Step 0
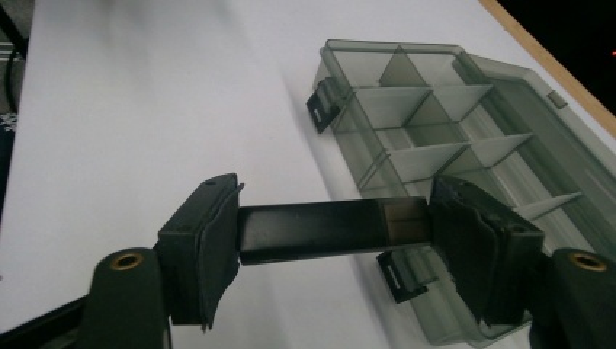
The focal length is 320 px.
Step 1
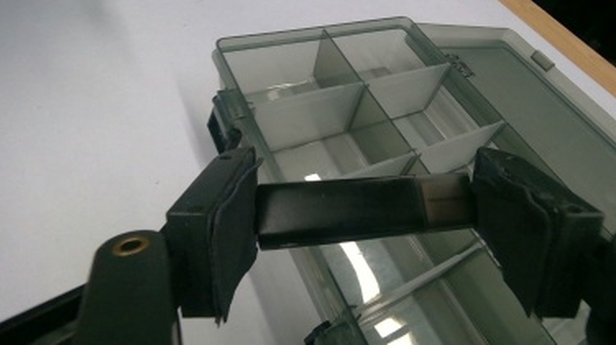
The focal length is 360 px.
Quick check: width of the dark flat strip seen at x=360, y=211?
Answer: 1.4 centimetres.
